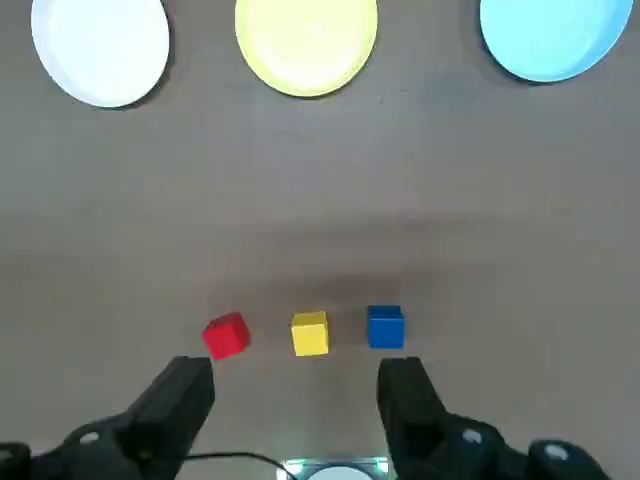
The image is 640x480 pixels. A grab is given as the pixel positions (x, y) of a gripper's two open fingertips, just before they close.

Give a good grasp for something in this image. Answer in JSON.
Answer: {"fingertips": [[361, 323], [407, 324]]}

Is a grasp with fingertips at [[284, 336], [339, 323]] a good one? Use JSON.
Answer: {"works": true}

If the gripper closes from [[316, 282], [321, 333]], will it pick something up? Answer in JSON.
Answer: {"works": false, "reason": "finger_hits_object"}

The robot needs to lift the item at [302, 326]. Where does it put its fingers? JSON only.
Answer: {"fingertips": [[288, 333], [334, 328]]}

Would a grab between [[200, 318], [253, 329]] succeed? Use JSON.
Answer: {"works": true}

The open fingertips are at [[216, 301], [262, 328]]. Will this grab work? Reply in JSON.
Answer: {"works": false, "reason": "slips"}

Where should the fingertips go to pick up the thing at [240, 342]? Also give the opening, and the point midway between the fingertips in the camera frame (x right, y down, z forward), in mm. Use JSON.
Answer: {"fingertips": [[205, 319], [251, 345]], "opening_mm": 82, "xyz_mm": [-145, 137, 597]}

